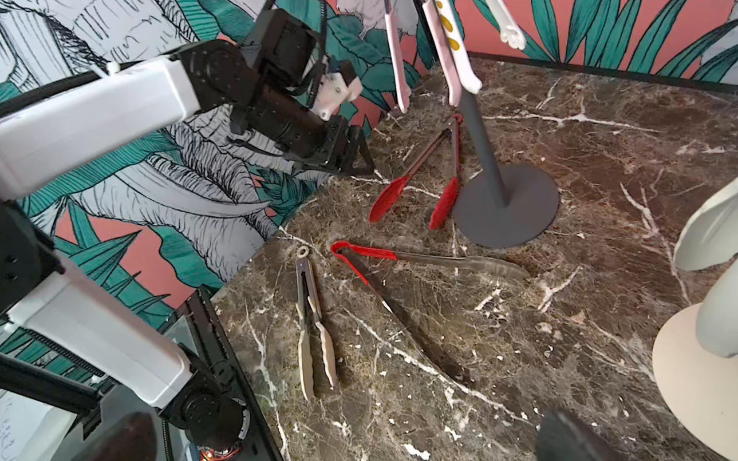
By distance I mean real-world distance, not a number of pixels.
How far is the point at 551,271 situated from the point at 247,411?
0.446 metres

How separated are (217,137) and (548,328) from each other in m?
0.589

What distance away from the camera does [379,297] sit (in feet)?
1.899

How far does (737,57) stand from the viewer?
52.3cm

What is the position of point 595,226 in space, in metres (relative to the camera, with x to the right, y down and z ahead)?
(0.277, -0.006, 0.500)

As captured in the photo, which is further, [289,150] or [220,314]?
[220,314]

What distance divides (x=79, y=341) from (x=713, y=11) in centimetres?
80.6

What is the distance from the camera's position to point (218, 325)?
2.289 feet

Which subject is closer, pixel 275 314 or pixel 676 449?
pixel 676 449

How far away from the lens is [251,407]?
56.9cm

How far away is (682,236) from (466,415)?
0.284m

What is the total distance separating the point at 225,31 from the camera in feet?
2.012

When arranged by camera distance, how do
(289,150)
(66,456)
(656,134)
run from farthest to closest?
(66,456) > (656,134) > (289,150)

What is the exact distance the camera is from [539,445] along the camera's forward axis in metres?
0.099

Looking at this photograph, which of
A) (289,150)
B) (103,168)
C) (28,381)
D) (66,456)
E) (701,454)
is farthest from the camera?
(66,456)

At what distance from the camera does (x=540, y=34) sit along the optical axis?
2.289 feet

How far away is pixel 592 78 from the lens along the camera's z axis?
2.068ft

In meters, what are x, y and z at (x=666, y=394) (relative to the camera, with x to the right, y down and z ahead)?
(0.270, 0.139, 0.383)

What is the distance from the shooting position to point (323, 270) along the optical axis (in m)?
0.658

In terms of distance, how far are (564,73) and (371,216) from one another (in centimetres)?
39.5

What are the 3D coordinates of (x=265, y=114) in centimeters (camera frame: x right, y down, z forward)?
(-11.9, -12.4, 42.3)

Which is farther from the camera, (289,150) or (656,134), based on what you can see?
(656,134)

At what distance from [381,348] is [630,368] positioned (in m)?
0.272
